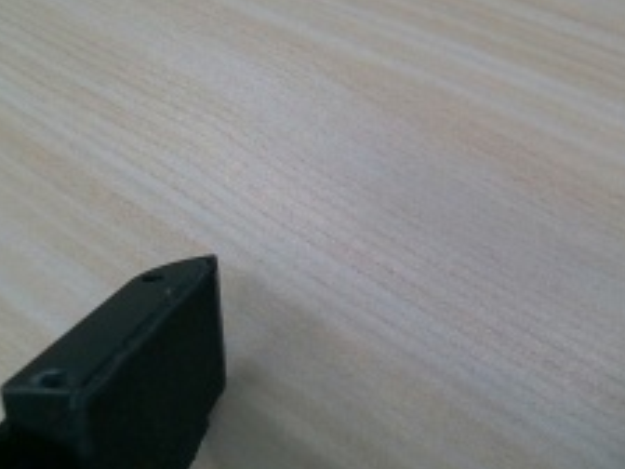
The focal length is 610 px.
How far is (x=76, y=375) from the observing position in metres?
0.058

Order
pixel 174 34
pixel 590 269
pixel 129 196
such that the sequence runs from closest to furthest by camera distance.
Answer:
pixel 590 269, pixel 129 196, pixel 174 34

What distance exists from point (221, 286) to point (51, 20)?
0.280 feet

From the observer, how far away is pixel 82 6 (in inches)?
6.18

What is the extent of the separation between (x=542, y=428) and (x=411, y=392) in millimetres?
22

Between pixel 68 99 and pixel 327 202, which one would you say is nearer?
pixel 327 202

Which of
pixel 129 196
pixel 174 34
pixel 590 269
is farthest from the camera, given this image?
pixel 174 34

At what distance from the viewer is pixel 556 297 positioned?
0.343 ft

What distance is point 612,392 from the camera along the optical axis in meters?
0.095

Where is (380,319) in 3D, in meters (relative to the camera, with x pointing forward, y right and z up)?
(0.107, 0.012, -0.015)

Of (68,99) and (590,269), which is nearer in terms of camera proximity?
(590,269)

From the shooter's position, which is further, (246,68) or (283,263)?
(246,68)

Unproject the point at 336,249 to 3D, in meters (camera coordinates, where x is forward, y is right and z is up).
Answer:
(0.115, 0.005, -0.003)

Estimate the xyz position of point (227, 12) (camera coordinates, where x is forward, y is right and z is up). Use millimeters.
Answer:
(150, -20, 53)

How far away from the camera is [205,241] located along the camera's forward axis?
12.0 centimetres

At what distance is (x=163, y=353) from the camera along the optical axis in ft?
0.229

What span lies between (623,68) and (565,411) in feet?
0.262

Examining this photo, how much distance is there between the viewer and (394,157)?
0.406 ft

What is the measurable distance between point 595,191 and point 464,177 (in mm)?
26

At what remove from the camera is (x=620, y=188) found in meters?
0.113

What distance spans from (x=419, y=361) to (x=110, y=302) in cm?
5.2

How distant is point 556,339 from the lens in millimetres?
101

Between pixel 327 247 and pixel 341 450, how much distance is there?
37mm
